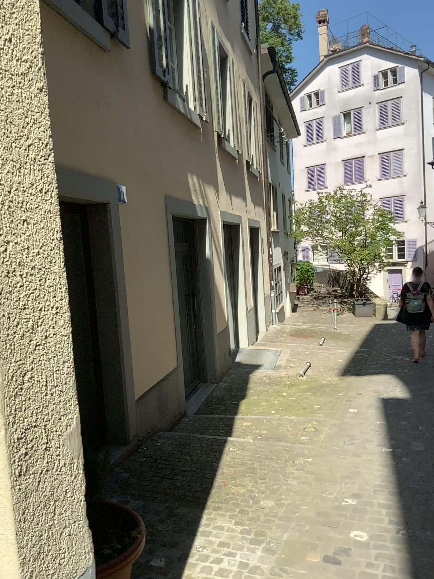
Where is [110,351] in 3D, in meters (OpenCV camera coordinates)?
(-0.90, 0.52, 4.06)

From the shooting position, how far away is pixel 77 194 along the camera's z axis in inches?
142

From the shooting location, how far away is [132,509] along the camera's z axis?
3159 mm

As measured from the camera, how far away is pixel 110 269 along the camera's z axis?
13.1 feet

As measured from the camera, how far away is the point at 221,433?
4756 mm

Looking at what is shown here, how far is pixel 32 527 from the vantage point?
118 cm

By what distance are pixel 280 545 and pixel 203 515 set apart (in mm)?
566

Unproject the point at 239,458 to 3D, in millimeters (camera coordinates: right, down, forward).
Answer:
(189, 1419, 4068)

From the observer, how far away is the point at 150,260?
16.1 feet

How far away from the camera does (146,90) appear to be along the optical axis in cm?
496

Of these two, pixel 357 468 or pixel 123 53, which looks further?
pixel 123 53

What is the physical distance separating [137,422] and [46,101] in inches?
136

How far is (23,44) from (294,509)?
9.77 feet

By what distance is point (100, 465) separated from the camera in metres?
2.24

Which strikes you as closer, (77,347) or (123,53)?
(77,347)

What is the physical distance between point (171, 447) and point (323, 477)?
139cm

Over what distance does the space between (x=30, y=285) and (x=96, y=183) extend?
8.89 feet

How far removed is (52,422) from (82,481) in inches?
9.4

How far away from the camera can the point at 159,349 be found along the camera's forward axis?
4994 millimetres

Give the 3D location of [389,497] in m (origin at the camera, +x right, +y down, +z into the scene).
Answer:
(1.17, 1.40, 3.28)
